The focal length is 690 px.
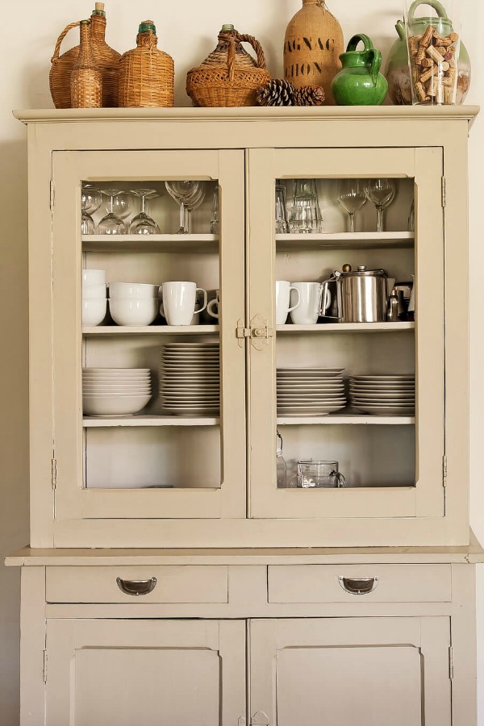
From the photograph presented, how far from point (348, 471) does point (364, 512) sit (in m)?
0.20

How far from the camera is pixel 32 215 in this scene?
1729 mm

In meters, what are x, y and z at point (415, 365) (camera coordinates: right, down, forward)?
(0.44, 0.01, 1.73)

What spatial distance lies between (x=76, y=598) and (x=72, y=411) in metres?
0.46

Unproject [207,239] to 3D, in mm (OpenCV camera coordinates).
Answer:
(-87, -314, 1759)

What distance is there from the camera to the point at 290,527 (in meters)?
1.73

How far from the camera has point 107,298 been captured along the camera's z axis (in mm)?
1844

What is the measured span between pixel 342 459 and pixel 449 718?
684 millimetres

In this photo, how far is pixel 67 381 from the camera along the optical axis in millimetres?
1736

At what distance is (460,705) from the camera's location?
66.2 inches

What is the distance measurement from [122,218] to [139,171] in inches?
6.0

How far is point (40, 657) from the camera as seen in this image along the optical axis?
66.9 inches

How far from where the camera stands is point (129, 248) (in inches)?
73.4

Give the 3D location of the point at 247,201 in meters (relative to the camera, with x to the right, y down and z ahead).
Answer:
(0.01, -0.41, 1.73)

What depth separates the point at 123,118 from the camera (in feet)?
5.65

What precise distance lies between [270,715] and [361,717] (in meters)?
0.22

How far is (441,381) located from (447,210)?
16.9 inches

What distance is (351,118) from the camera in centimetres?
172
